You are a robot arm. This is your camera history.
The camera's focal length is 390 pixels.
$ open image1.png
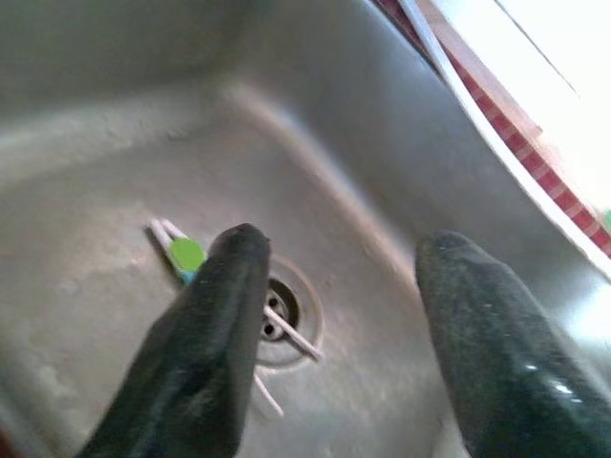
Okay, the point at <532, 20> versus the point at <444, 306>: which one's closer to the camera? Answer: Should be the point at <444, 306>.
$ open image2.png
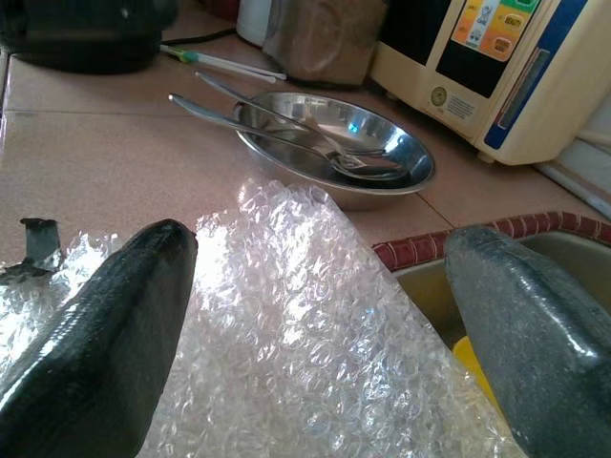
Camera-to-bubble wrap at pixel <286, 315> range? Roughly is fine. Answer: Roughly 14 cm.
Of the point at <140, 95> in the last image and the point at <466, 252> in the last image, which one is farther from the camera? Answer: The point at <140, 95> in the last image lies farther out.
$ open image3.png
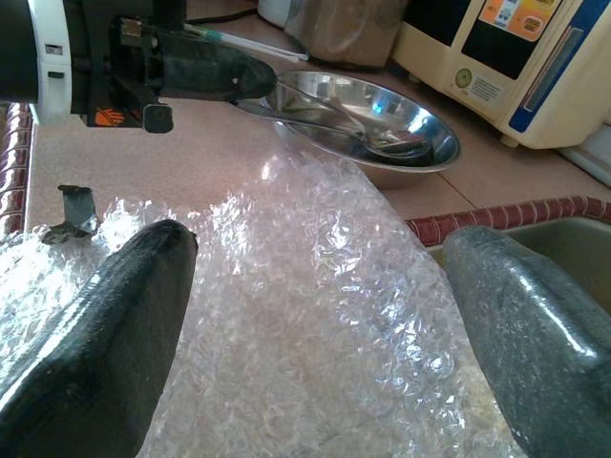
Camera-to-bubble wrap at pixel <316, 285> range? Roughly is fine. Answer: Estimated at 14 cm.
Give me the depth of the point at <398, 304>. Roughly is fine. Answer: Depth: 14 cm.
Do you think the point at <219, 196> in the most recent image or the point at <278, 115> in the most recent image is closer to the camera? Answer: The point at <219, 196> in the most recent image, it seems.
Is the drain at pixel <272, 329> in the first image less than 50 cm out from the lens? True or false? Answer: True.
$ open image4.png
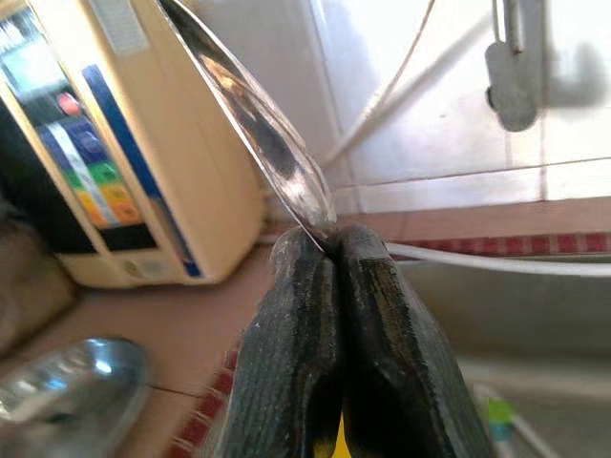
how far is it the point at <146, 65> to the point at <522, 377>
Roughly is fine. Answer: 44 cm
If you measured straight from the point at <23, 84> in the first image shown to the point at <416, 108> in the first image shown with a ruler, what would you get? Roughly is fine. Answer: approx 27 cm
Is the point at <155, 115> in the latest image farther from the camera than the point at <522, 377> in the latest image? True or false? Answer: False.
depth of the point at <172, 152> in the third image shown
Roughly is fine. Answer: About 26 cm.
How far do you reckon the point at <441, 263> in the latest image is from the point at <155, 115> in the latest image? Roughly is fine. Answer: My estimate is 28 cm.
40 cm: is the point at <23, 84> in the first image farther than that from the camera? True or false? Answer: False.
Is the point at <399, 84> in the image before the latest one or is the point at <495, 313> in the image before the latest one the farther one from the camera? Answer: I think the point at <399, 84> in the image before the latest one.
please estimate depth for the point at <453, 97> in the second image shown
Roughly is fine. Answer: About 39 cm.
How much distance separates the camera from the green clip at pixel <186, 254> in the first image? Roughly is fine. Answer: Its depth is about 29 cm.
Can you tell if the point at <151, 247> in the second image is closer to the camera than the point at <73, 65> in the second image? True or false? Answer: True.
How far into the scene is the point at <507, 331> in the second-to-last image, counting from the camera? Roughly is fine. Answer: About 7 cm from the camera.
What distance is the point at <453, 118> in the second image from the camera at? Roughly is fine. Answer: 39 cm or so.
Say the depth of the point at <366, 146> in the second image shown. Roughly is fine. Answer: Somewhere near 34 cm.
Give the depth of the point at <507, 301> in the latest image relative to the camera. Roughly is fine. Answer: Around 34 cm.
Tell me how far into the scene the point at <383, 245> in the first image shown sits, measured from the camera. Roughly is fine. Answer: It's 38 cm away.
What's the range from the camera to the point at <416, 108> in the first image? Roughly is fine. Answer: Looks like 30 cm.
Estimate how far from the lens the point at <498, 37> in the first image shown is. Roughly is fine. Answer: Approximately 33 cm.
